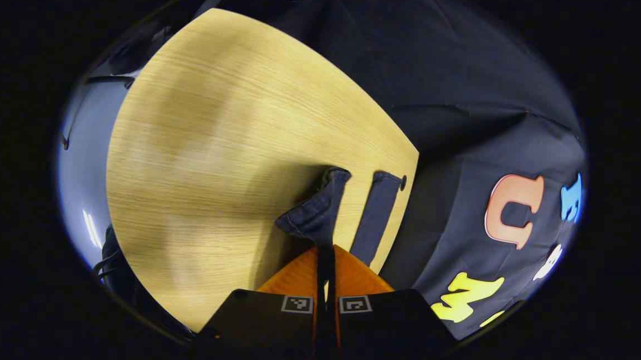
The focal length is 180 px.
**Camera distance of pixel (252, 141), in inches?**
6 inches

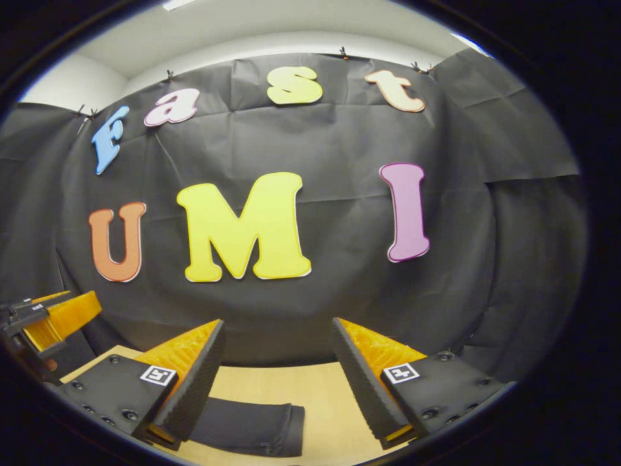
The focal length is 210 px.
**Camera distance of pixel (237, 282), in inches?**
22 inches

